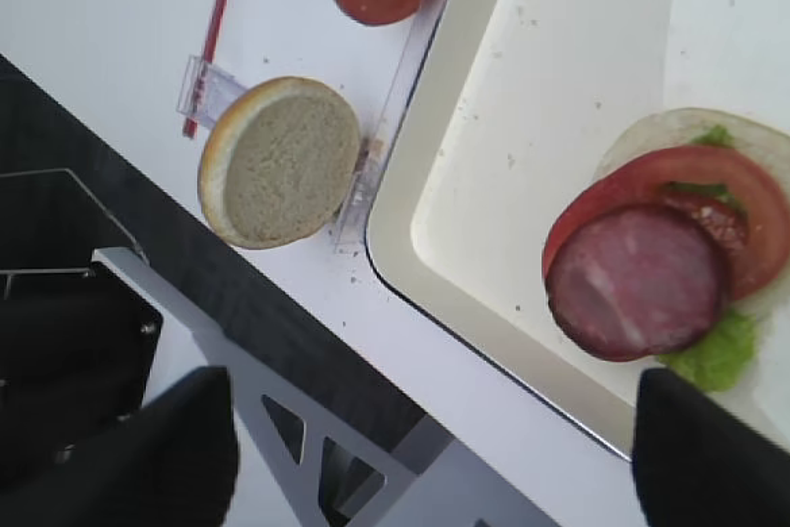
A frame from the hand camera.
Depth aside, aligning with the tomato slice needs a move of 0.102 metres right and 0.001 metres up.
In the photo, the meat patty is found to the right of the gripper.
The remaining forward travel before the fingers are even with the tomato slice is 0.111 metres.
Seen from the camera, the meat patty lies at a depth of 0.226 metres.
